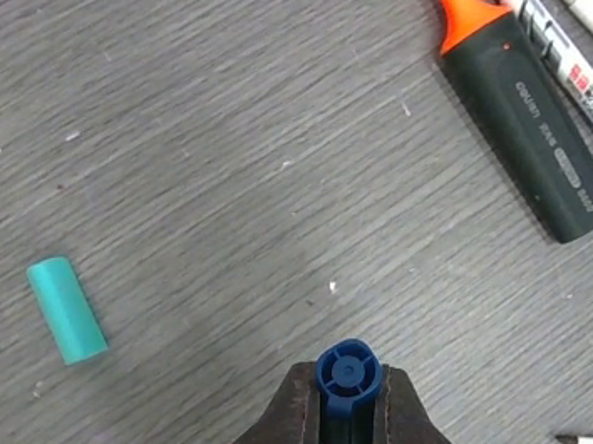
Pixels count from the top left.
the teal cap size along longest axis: 1.2 inches
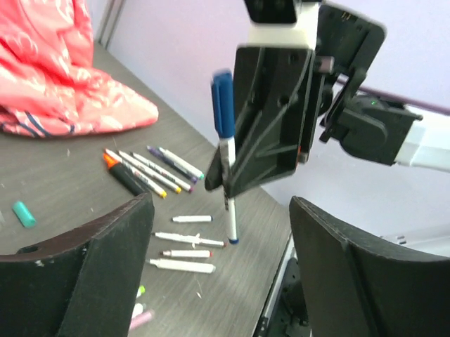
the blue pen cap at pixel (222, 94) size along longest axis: 1.6 inches
